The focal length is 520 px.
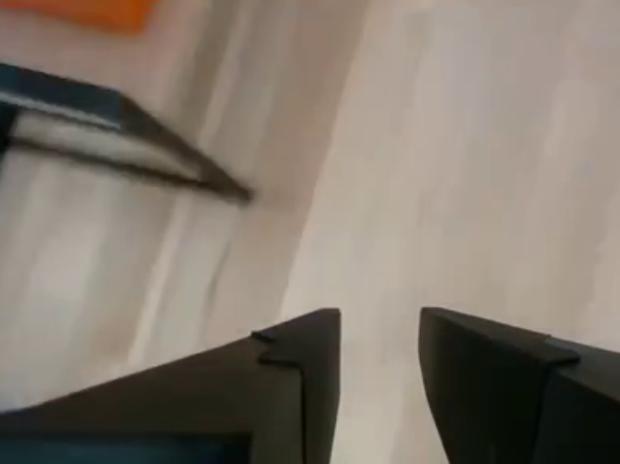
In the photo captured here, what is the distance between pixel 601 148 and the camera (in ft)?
1.099

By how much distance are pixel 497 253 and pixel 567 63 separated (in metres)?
0.140

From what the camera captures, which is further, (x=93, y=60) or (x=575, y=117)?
(x=93, y=60)

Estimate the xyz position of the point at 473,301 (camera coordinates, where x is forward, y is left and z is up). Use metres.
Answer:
(0.333, -0.107, -0.045)

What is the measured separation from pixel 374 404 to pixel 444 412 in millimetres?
253

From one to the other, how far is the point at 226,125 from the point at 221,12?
0.088m

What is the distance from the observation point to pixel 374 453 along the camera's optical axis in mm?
325

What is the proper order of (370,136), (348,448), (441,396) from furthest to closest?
1. (370,136)
2. (348,448)
3. (441,396)

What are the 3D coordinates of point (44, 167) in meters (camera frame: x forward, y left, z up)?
(0.399, 0.200, 0.049)

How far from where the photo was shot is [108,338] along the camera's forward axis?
0.370m

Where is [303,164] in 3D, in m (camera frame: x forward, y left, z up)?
(0.366, 0.004, 0.047)

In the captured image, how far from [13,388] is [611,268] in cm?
41.8

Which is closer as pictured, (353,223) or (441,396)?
(441,396)

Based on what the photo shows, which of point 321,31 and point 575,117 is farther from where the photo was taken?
point 321,31

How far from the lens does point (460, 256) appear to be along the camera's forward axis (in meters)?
0.338

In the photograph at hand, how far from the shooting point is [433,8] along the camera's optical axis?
36.8 cm

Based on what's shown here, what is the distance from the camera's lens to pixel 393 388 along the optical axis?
0.331 metres

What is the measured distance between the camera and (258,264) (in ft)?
1.180

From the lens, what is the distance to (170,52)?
395mm

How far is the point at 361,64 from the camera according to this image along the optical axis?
1.213ft

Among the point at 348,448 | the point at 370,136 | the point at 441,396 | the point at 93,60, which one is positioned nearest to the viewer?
the point at 441,396

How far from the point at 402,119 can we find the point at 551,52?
0.111 metres

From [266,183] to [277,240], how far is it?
0.042 meters
